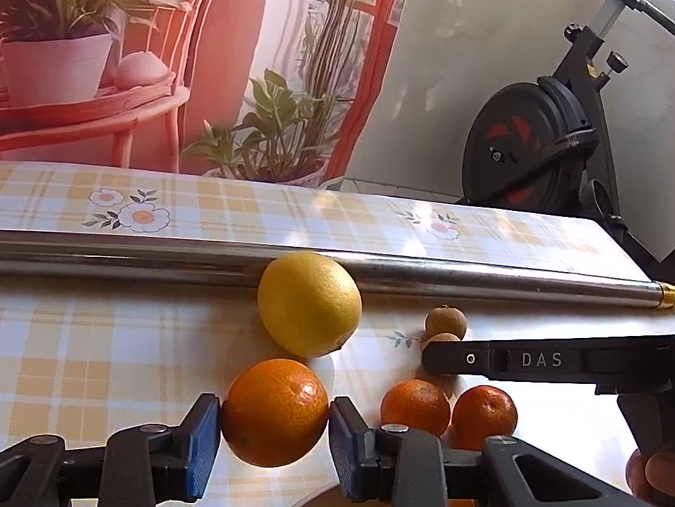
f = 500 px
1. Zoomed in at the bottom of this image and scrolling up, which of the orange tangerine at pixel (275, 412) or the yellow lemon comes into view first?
The orange tangerine.
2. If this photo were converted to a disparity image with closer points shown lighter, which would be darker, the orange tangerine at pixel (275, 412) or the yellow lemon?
The yellow lemon.
